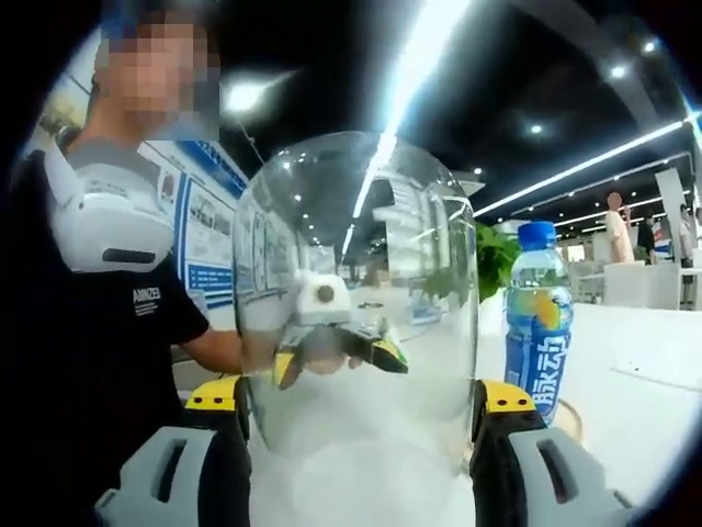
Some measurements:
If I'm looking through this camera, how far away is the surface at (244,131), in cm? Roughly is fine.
237 centimeters
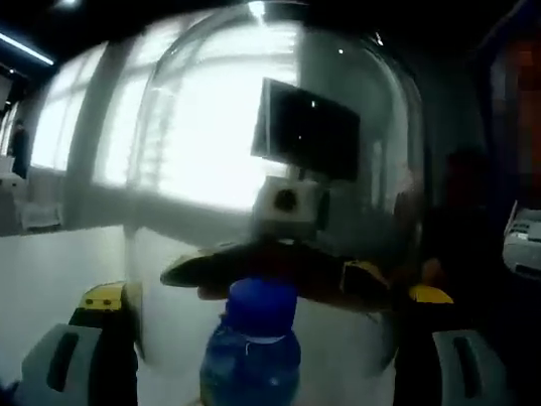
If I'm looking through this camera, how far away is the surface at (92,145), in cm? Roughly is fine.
153 centimeters
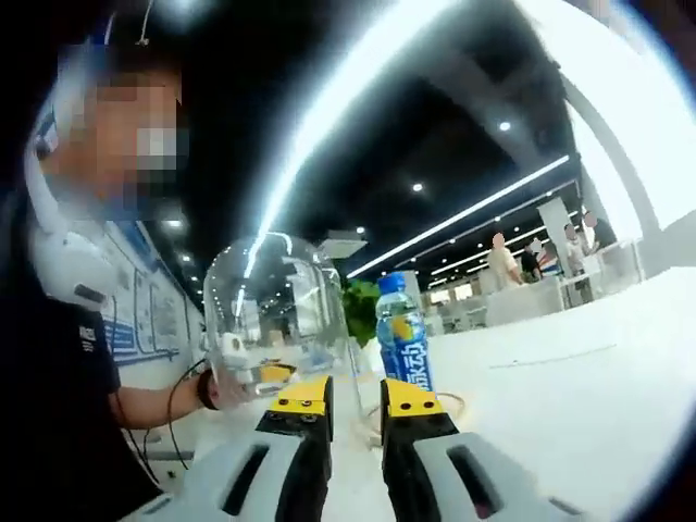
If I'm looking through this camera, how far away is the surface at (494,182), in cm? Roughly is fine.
310 centimeters
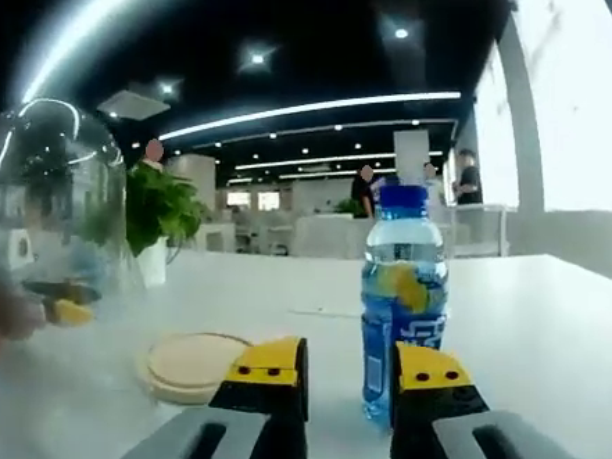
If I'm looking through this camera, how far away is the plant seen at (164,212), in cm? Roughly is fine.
62 centimeters
